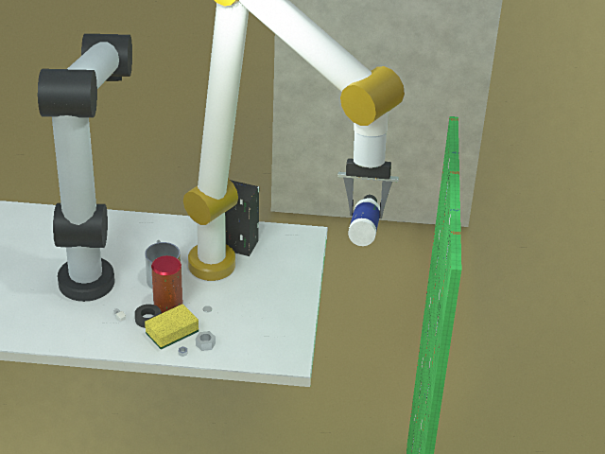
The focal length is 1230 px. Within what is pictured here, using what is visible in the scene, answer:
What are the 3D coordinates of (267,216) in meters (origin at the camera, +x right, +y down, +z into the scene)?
(-0.125, -0.038, 4.326)

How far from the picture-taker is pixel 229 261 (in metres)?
2.862

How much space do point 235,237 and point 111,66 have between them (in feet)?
1.632

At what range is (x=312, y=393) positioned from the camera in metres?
3.666

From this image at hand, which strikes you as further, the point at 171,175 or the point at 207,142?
the point at 171,175

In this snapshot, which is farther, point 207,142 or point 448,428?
point 448,428

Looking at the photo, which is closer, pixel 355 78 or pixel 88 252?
pixel 355 78

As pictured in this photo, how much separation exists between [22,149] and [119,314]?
2.011m

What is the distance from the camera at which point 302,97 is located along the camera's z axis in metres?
4.035

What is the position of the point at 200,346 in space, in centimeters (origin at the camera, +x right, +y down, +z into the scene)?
(-22.1, 26.0, 267.3)

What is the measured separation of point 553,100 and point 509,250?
1.005m

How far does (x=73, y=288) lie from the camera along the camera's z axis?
277.2 cm

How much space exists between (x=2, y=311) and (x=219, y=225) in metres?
0.524

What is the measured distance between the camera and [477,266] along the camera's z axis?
4151 millimetres

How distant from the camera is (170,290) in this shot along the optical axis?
2.722 m

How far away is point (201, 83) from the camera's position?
498.8 cm

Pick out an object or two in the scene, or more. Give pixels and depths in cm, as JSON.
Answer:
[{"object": "can", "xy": [166, 283], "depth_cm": 270.6}, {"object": "sponge", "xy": [171, 326], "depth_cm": 268.1}]

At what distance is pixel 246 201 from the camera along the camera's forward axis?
2832mm
